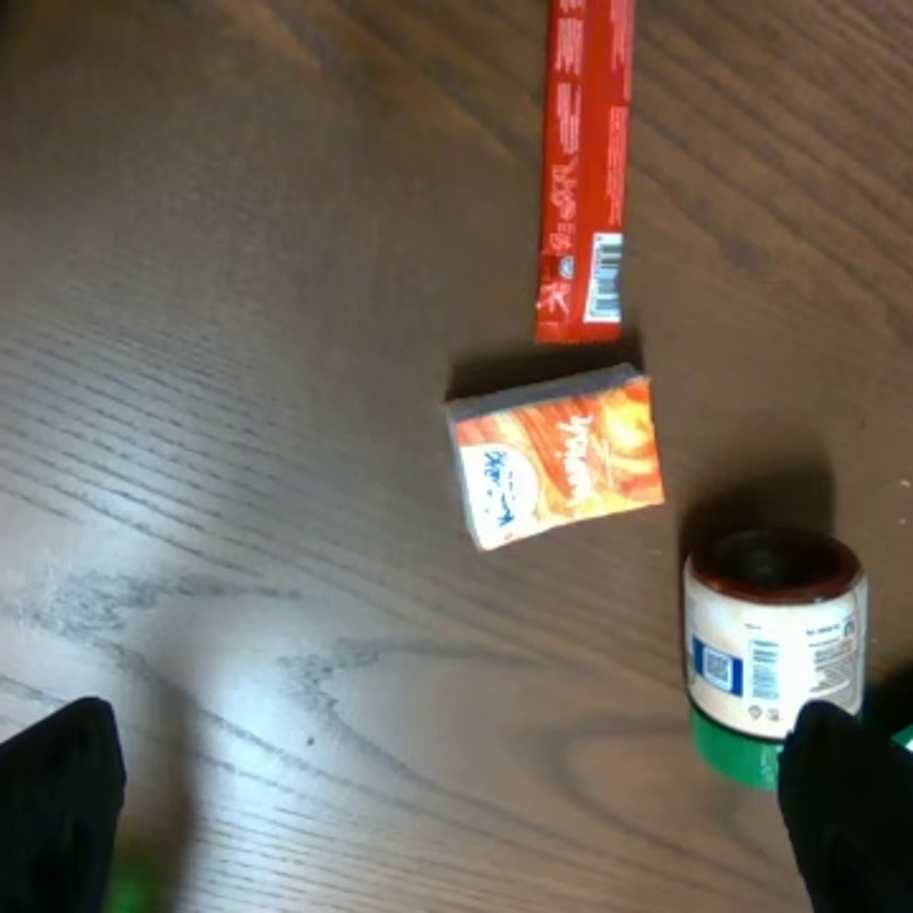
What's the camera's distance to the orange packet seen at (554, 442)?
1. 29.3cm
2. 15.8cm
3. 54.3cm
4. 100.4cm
1

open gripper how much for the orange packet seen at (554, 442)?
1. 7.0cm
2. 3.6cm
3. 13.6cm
1

